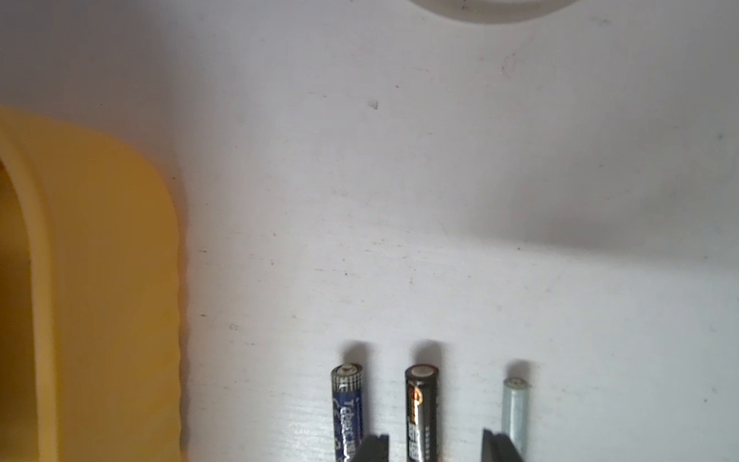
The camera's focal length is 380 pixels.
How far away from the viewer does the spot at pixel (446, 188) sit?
about 15.2 cm
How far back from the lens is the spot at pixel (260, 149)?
about 17.2 cm
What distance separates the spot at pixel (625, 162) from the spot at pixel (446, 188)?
about 7.0 cm
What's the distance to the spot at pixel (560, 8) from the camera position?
about 13.6 cm
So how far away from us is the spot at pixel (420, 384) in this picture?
about 14.7 cm
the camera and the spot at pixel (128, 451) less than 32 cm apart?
yes
